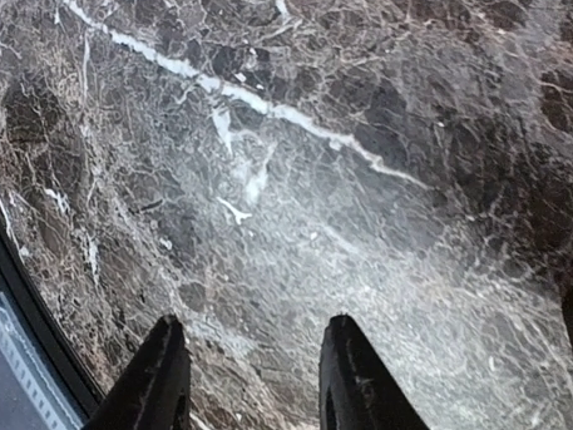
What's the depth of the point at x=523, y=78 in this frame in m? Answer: 0.120
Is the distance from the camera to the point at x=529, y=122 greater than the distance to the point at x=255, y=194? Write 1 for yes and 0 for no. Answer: 0
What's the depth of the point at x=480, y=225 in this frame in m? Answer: 0.136
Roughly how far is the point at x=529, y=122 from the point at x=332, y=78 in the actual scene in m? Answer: 0.072
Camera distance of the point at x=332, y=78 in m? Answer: 0.152
